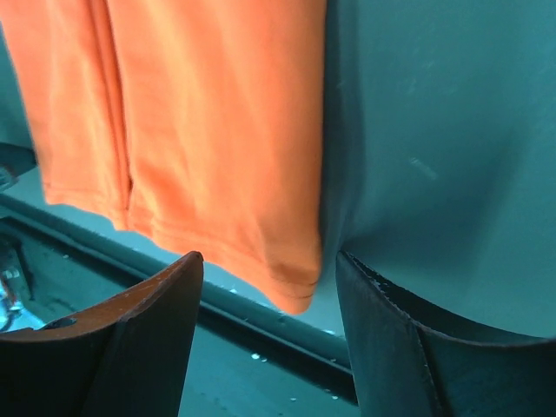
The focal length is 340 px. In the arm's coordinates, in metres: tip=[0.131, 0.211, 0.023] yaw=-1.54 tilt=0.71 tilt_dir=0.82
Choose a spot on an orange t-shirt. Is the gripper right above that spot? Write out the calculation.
Orange t-shirt: at (175, 110)
Where the gripper would land: (270, 256)
Error right in the picture: about -0.059 m
Error up in the picture: about 0.058 m
Picture right, in the arm's axes = (cos(yaw), sin(yaw)) = (cos(-1.54), sin(-1.54)) = (0.031, -1.000)
Picture up, in the arm's axes = (-sin(yaw), cos(yaw)) = (1.000, 0.031)
Move = error right * picture right + error up * picture up = -0.059 * (0.031, -1.000) + 0.058 * (1.000, 0.031) = (0.056, 0.061) m
Target = tip + move = (0.131, 0.211) + (0.056, 0.061) = (0.187, 0.272) m
Distance to move = sqrt(0.056^2 + 0.061^2) = 0.083 m
Lined up (within 0.02 m)? 0.083 >= 0.02, so no
